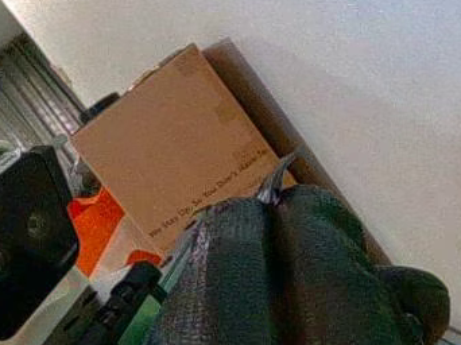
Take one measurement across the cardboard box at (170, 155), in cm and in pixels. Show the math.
Actual span ≈ 18.2 cm
Opposite edges: (115, 197), (238, 104)
Apparent span = √((238 − 115)² + (197 − 104)²) = 154 px
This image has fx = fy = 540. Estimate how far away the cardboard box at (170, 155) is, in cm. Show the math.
Depth = focal length × actual span ÷ apparent span = 540 × 18.2 ÷ 154 = 63.8 cm
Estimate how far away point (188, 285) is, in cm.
6.9
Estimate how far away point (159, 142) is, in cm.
63.7
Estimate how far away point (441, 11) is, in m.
0.298
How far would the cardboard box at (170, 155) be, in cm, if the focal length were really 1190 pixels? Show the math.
Depth = focal length × actual span ÷ apparent span = 1190 × 18.2 ÷ 154 = 140.6 cm
